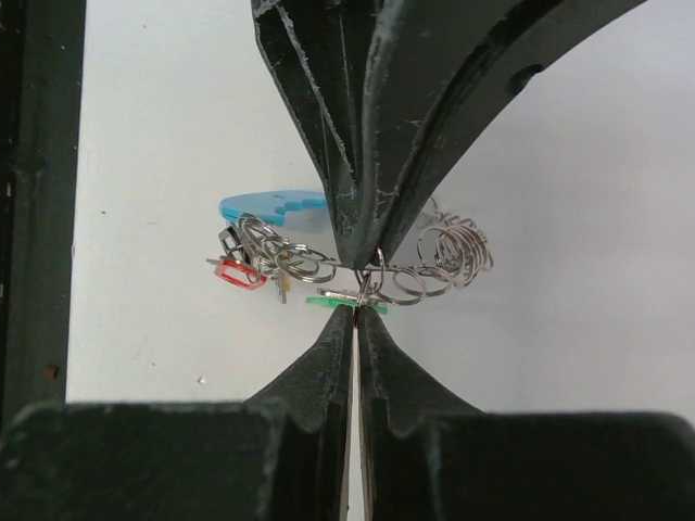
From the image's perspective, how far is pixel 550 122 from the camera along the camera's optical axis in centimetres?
36.7

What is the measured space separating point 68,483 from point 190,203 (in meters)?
0.268

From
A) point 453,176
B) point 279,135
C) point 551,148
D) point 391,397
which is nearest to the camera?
point 391,397

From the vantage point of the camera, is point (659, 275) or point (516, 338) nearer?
point (516, 338)

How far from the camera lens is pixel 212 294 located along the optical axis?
0.283m

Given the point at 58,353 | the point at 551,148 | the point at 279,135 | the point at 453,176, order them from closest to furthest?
the point at 58,353
the point at 279,135
the point at 453,176
the point at 551,148

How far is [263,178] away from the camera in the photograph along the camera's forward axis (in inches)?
11.68

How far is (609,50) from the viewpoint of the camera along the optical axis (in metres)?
0.392

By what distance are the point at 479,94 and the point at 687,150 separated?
42.7cm

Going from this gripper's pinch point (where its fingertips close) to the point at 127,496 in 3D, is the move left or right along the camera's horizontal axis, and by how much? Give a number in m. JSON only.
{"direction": "left", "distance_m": 0.017}

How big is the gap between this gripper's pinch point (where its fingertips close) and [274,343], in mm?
153

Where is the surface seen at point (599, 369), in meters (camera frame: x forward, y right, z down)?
(0.363, 0.201, 0.087)

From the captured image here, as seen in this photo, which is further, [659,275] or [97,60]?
[659,275]

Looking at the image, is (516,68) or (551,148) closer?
(516,68)

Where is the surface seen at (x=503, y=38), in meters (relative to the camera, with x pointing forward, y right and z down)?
(0.083, 0.028, -0.040)

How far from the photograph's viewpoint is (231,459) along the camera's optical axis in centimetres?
3.2

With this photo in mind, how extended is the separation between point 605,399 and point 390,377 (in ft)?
1.146

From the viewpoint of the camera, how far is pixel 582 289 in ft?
1.196

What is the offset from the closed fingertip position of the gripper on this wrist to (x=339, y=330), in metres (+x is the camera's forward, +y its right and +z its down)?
(-0.032, -0.004, 0.000)

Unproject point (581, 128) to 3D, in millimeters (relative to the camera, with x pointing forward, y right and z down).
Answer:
(376, 192, -108)

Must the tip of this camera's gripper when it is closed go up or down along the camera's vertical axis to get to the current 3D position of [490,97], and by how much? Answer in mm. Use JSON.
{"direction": "up", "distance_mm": 52}

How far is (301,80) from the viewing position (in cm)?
13.0

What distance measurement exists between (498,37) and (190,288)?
0.237 meters

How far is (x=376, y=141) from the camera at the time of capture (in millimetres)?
99

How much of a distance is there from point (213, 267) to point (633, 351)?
1.105 feet

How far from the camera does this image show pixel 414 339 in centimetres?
31.9

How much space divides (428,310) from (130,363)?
0.189 meters
